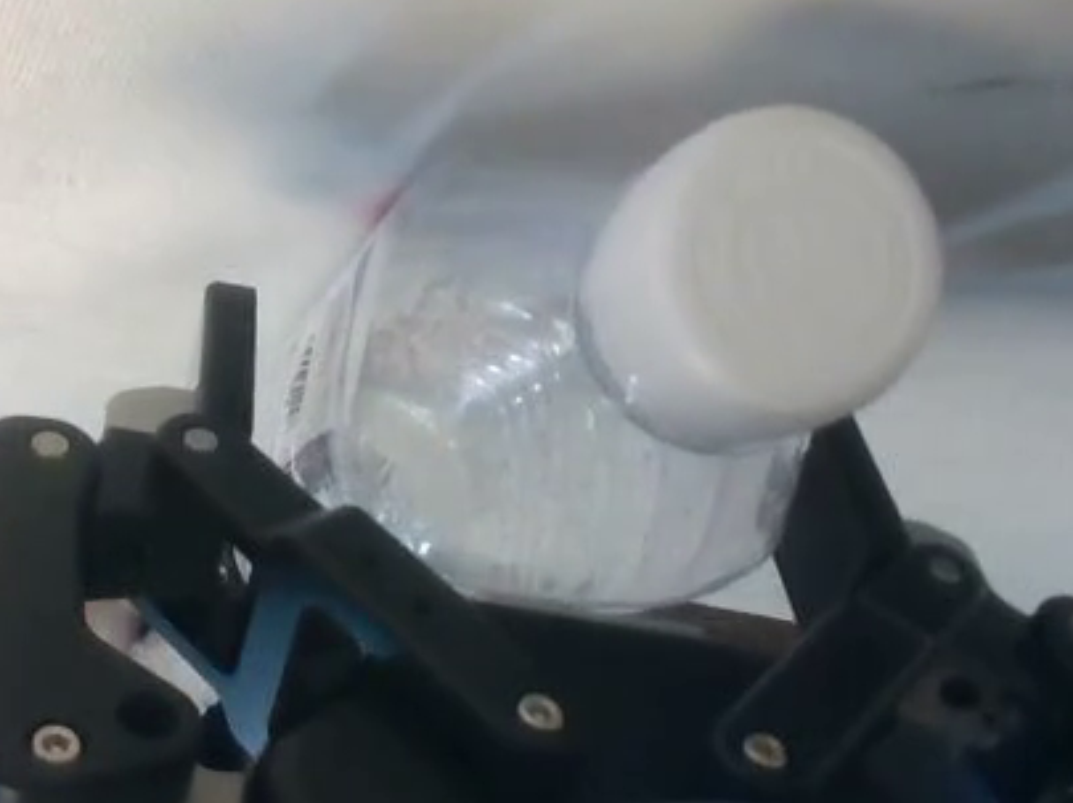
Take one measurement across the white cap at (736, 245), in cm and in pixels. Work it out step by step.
Physical span ≈ 3.4 cm
Endpoints: (673, 150), (848, 412)
Span in pixels = √((848 - 673)² + (412 - 150)²) = 315 px
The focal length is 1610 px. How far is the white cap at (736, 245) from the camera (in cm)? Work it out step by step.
Distance = focal length × physical span / span in pixels = 1610 × 3.4 / 315 = 17.4 cm
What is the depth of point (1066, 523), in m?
0.427
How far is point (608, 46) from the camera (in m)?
0.187
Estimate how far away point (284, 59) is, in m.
0.206
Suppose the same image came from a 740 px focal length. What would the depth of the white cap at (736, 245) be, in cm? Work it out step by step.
Distance = focal length × physical span / span in pixels = 740 × 3.4 / 315 = 8.0 cm
